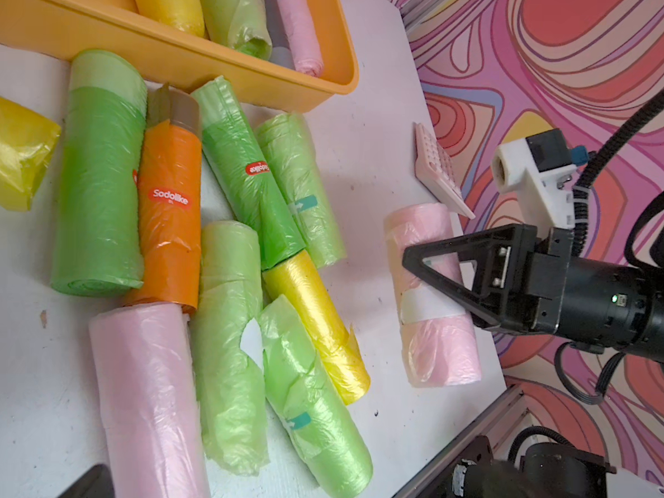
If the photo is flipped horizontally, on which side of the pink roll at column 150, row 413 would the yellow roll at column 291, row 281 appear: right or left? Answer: left
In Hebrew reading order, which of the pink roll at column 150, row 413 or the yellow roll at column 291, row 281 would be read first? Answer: the yellow roll
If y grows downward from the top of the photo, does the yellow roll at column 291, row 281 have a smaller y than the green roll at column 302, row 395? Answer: yes
